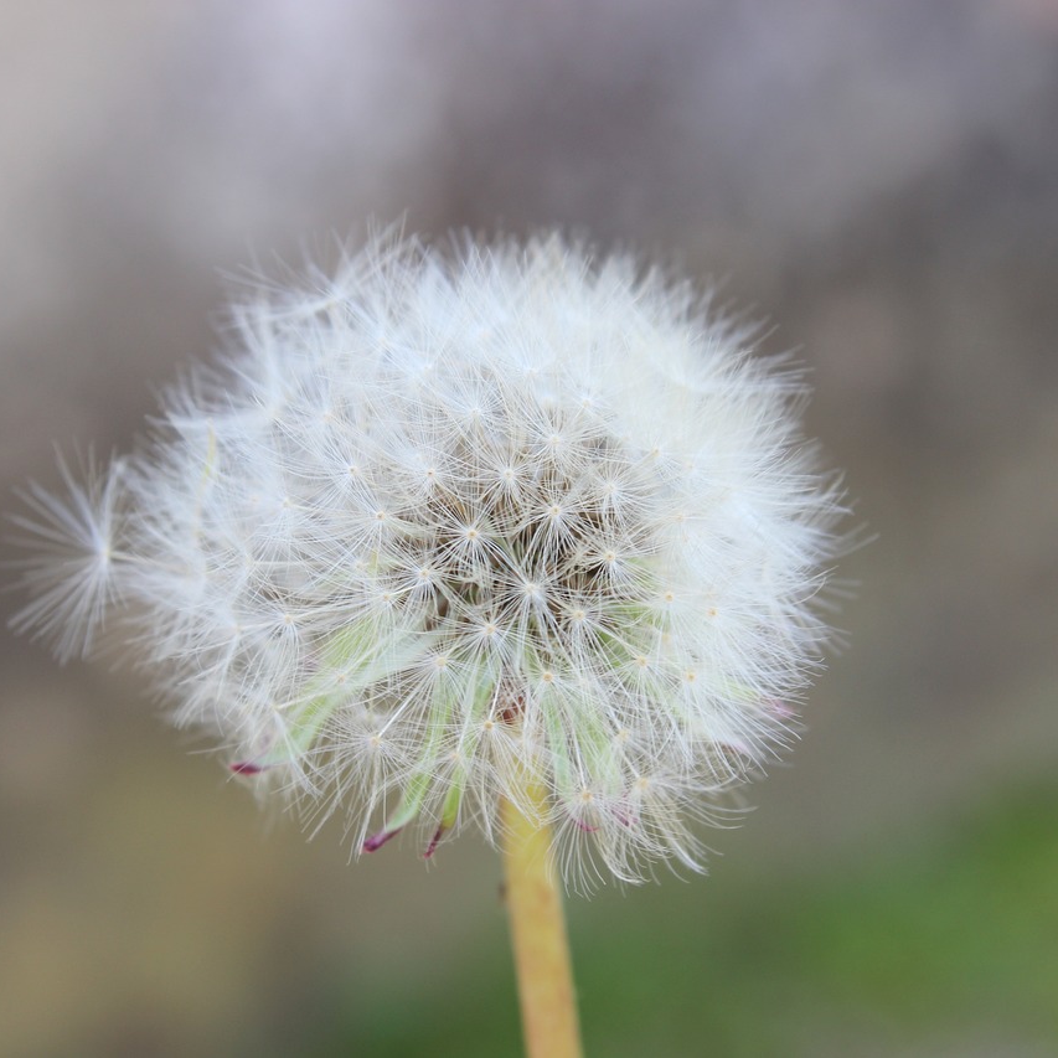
The distance between the lens and the dandelion seed is 8cm.
Measured from the camera, the spot at (588, 586) is 8cm away.
The camera is separated from the spot at (654, 614) by 8cm.
Looking through the camera, the spot at (378, 643) is about 7cm away.
From where the picture was taken, the spot at (610, 861) is about 8cm away.
